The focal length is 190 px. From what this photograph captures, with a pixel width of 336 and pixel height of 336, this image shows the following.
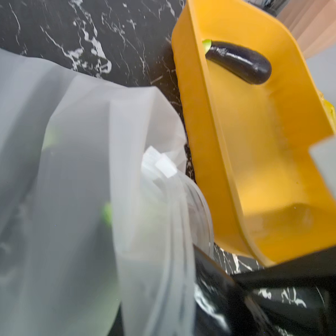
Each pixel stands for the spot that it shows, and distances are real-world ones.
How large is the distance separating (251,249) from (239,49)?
0.303 metres

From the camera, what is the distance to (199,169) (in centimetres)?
22.2

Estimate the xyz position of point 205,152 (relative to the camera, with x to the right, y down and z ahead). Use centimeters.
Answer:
(3.8, -1.6, 21.0)

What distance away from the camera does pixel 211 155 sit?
0.199 metres

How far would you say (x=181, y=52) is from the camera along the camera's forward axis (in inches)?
10.26

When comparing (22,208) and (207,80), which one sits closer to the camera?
(22,208)

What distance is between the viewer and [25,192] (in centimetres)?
15.2

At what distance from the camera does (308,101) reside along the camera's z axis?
0.338 metres

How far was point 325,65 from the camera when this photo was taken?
0.548 meters

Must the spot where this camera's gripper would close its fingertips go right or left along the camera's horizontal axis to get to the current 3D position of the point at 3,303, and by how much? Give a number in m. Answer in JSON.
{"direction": "left", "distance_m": 0.110}

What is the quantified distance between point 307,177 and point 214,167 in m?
0.224

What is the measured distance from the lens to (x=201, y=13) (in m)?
0.312

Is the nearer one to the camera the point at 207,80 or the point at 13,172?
the point at 13,172

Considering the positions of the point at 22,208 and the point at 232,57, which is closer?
the point at 22,208

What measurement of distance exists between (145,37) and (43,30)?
144mm

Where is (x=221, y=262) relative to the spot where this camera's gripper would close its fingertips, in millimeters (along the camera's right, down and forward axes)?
(76, 59, 146)

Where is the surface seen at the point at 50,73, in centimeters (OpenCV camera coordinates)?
(-13.1, -9.8, 19.1)

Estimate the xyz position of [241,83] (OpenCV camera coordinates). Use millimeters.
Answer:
(130, -145, 360)

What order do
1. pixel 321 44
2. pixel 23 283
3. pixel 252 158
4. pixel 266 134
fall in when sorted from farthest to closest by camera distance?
pixel 321 44 > pixel 266 134 > pixel 252 158 > pixel 23 283

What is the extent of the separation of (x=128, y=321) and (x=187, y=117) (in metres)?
0.221

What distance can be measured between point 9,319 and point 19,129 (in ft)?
0.479

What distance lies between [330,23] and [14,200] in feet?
1.846

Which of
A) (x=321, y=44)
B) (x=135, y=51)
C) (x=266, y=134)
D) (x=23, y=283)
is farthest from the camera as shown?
(x=321, y=44)

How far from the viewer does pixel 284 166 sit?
1.141 ft

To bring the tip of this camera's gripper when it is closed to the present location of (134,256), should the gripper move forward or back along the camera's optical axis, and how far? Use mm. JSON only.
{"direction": "back", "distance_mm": 24}

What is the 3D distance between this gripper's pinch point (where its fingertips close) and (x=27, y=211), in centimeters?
12.2

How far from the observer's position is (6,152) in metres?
0.151
